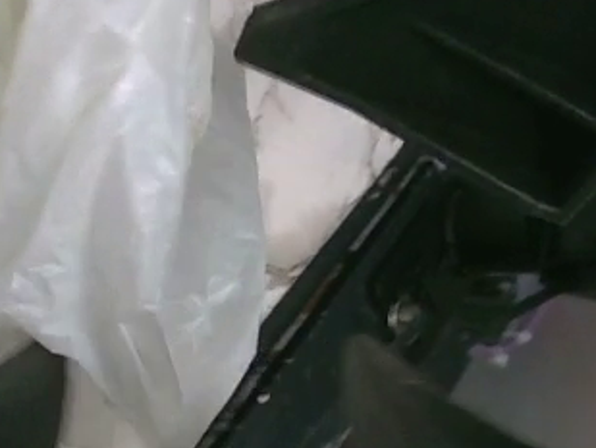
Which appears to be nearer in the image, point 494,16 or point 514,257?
point 494,16

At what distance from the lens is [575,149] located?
165 millimetres

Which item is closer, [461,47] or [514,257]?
[461,47]

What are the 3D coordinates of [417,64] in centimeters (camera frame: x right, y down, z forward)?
(2.4, -3.3, 16.0)

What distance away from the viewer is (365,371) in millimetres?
121

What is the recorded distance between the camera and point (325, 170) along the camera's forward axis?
1.398 feet

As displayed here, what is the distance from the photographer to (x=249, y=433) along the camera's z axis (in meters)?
0.380

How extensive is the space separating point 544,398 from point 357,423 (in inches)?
20.52

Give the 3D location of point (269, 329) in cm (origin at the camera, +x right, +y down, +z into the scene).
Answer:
(-1.6, 5.5, 39.3)

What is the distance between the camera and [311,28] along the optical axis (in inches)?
6.15

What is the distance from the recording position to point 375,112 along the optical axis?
0.166 metres

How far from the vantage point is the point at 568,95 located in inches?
6.17

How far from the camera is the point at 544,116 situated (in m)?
0.165

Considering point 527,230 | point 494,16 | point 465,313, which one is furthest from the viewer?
point 465,313

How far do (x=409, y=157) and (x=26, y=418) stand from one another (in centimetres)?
39.7

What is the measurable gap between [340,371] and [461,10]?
30.7 centimetres

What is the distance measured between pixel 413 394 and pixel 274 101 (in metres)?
0.304

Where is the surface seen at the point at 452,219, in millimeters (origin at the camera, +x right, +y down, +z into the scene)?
(98, -3, 494)

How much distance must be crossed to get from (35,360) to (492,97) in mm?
107

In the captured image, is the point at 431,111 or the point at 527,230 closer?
the point at 431,111

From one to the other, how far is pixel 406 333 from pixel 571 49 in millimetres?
332

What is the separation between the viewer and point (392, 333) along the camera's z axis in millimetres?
462

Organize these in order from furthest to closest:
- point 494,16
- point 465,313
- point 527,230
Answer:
point 465,313 > point 527,230 > point 494,16
